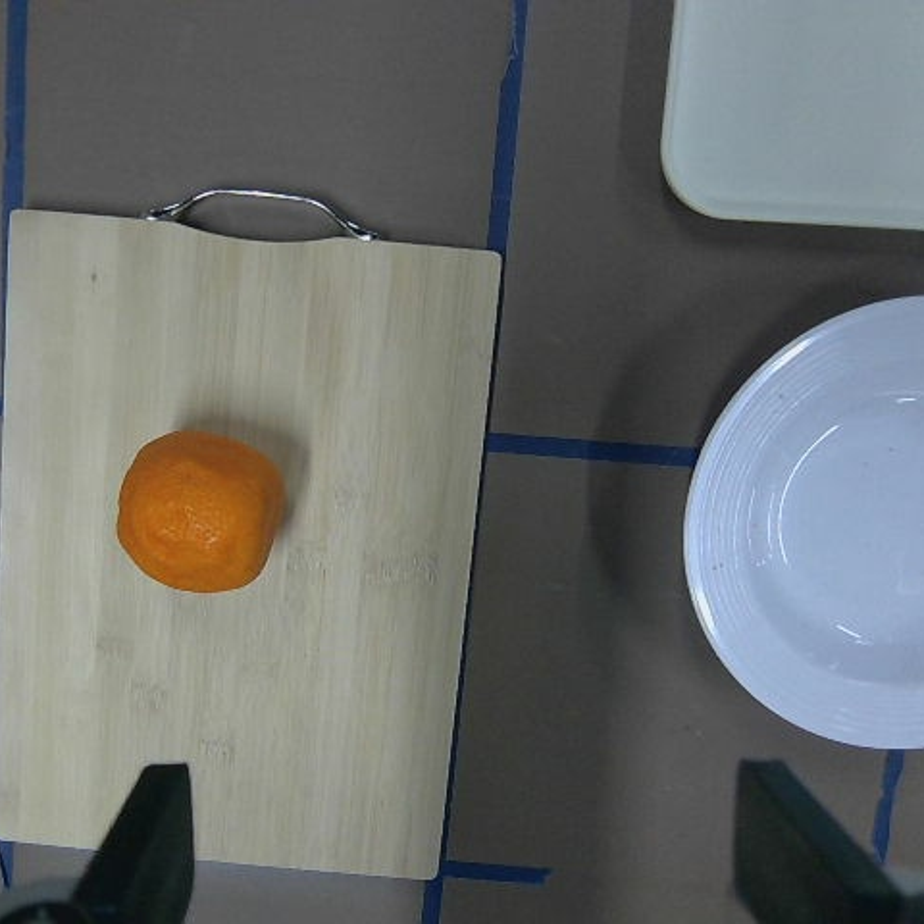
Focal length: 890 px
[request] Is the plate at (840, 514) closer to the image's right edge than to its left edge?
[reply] yes
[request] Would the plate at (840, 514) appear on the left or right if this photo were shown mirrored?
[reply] left
